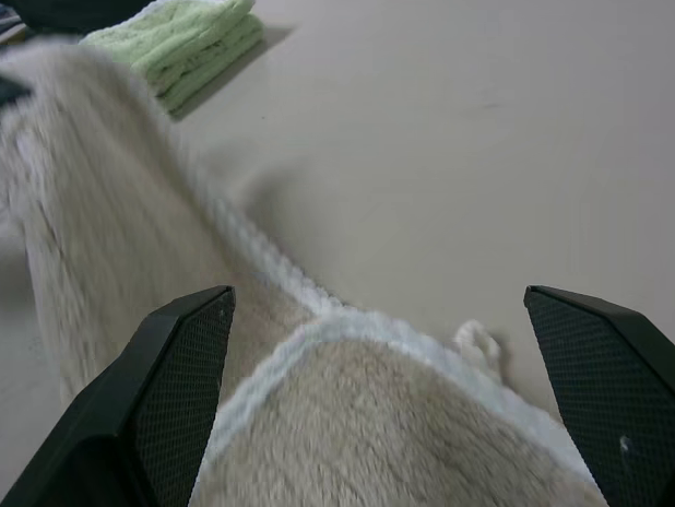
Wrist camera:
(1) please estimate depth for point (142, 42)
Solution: Somewhere near 38.9 centimeters.
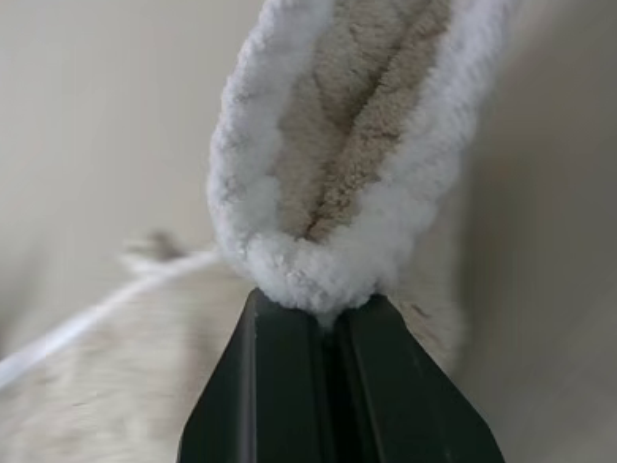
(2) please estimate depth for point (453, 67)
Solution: Somewhere near 10.0 centimeters.
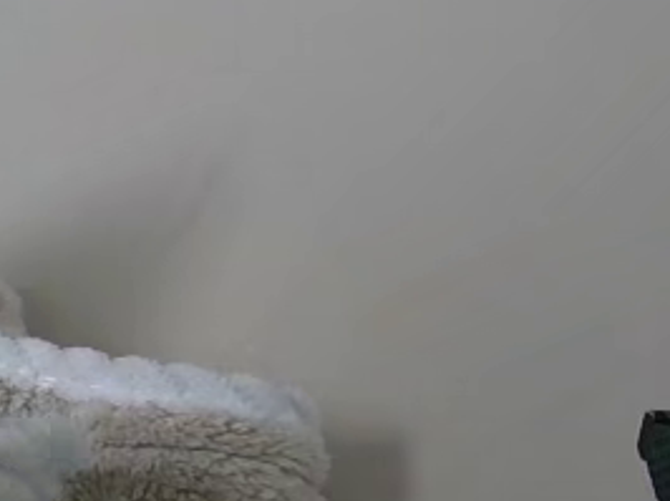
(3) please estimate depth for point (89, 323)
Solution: Somewhere near 18.8 centimeters.
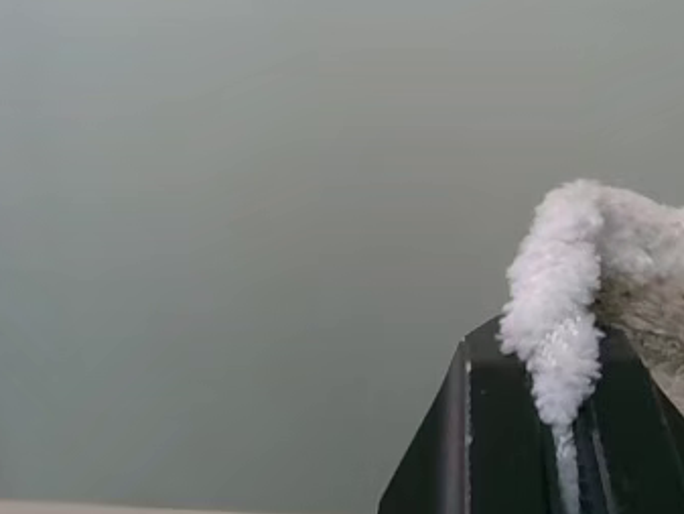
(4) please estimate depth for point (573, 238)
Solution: Somewhere near 8.3 centimeters.
